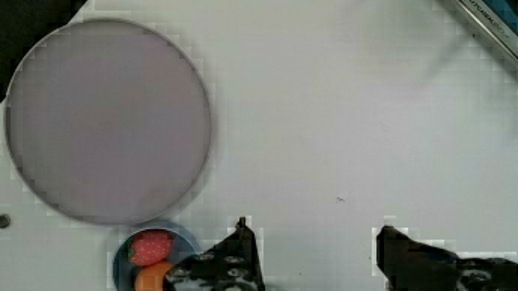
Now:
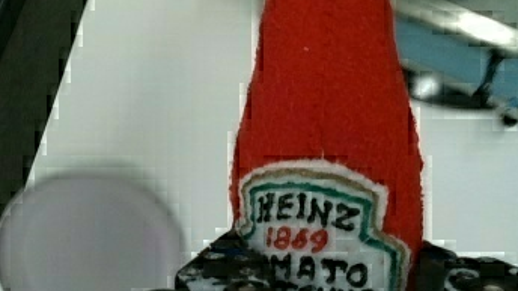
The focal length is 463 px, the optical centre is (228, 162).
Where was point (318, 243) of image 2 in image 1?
out of view
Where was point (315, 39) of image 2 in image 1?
out of view
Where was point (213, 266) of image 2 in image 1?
on the gripper
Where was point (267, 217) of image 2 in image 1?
moved
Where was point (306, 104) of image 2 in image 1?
out of view
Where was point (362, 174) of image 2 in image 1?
out of view
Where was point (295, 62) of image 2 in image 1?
out of view
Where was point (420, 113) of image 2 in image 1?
[286, 208]
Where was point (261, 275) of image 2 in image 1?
on the gripper
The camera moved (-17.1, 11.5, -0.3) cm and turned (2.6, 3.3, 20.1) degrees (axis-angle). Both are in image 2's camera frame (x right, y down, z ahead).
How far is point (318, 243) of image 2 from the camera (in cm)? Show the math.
Same point in image 1: out of view, so can't triangulate
Depth: about 13.2 cm
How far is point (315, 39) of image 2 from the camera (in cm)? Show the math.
Same point in image 1: out of view, so can't triangulate
Depth: about 13.6 cm
